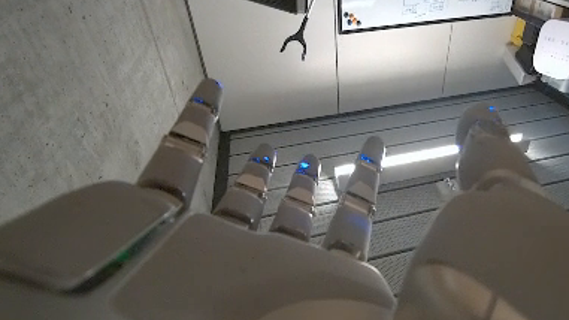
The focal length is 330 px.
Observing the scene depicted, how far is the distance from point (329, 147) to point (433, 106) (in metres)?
0.927

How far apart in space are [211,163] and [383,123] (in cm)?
120.0

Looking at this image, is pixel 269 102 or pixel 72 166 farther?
pixel 269 102

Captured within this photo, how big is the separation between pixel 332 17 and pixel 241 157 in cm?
104.2

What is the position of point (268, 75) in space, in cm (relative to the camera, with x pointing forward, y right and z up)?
(233.2, -9.4, 53.8)

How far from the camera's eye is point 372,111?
2.479 m

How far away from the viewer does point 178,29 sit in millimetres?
1827

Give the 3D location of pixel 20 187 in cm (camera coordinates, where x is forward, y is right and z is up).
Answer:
(63.8, -41.9, -4.1)

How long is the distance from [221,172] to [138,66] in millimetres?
1050

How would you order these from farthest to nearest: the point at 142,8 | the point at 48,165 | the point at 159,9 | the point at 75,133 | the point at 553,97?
the point at 553,97 → the point at 159,9 → the point at 142,8 → the point at 75,133 → the point at 48,165

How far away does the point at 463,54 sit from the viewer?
229.9cm

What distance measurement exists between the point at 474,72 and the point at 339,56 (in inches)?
43.81

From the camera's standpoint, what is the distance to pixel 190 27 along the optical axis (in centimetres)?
213.6

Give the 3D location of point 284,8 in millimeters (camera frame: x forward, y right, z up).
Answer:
(699, 5, 293)

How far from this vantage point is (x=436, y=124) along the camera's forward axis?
222.9 centimetres

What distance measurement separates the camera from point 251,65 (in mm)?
2289

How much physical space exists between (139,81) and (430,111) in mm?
1967

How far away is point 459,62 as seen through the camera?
91.69 inches

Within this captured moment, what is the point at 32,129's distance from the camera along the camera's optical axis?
68.5 cm

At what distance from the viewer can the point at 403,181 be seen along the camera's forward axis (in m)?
1.860

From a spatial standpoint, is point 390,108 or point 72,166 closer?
point 72,166

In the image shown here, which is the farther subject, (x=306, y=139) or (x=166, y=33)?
(x=306, y=139)

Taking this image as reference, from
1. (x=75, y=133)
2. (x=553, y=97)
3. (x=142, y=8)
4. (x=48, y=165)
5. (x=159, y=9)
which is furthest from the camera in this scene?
(x=553, y=97)
